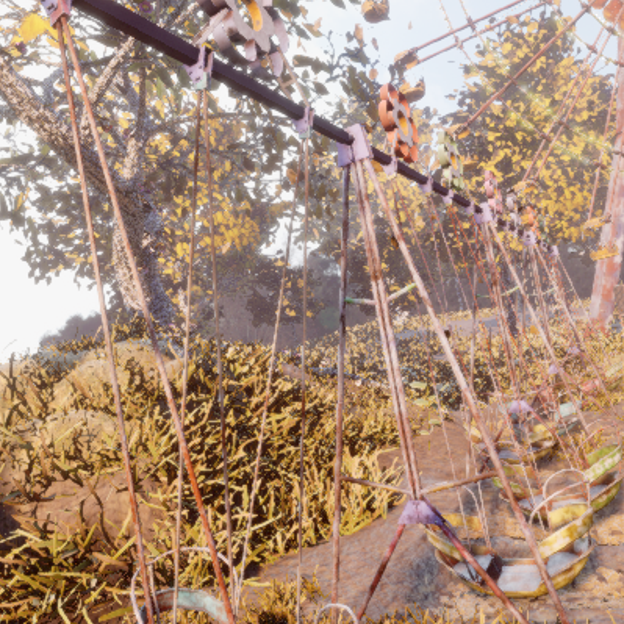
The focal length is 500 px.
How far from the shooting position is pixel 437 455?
15.3m

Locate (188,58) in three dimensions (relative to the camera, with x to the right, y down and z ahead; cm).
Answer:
(-90, -190, 386)

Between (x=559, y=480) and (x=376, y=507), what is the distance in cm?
398

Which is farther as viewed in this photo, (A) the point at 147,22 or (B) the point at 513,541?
(B) the point at 513,541

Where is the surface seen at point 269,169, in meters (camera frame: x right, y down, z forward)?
(-2.39, -8.64, 30.72)

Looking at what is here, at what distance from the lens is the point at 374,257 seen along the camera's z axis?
19.2ft

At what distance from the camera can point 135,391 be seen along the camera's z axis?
40.8 ft

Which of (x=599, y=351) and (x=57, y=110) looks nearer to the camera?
(x=57, y=110)

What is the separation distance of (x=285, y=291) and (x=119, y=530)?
158 feet

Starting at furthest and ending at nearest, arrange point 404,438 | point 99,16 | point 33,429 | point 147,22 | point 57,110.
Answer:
1. point 57,110
2. point 33,429
3. point 404,438
4. point 147,22
5. point 99,16

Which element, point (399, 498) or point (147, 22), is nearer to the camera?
point (147, 22)

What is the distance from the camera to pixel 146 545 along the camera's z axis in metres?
9.04

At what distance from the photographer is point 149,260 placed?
22936mm

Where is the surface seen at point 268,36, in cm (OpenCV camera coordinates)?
(-39, -259, 477)

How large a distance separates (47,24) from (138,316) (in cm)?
1113

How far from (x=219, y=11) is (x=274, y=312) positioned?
50.5 meters

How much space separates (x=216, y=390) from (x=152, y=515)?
320 cm

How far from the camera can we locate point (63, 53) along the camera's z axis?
3.02 meters

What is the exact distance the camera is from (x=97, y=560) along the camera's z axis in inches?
330

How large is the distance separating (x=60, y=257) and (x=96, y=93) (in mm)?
37605

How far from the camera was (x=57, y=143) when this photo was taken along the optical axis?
50.4 feet

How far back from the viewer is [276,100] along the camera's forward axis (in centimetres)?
469

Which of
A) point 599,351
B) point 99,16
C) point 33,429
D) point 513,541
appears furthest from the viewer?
point 599,351
